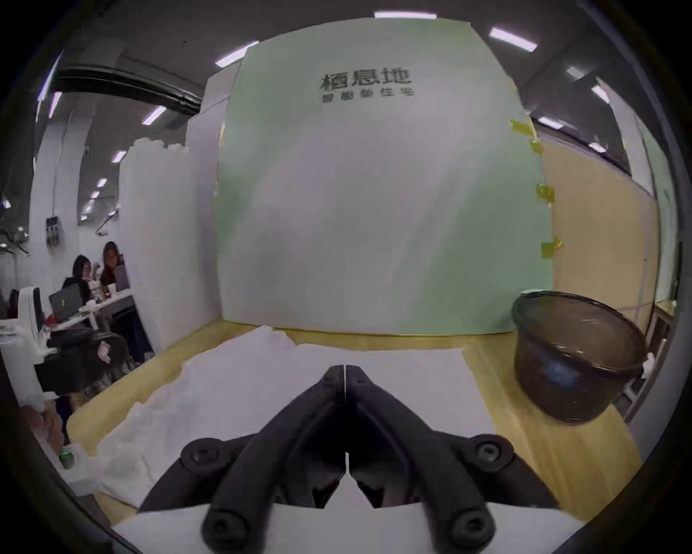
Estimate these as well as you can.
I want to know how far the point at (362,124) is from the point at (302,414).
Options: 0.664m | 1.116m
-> 0.664m
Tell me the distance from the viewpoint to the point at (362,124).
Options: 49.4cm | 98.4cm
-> 49.4cm
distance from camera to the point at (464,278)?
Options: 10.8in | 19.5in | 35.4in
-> 19.5in
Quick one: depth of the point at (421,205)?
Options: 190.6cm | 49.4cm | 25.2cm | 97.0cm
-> 49.4cm
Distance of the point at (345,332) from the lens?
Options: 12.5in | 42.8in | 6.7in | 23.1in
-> 23.1in
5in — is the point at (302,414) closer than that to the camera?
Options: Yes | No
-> Yes
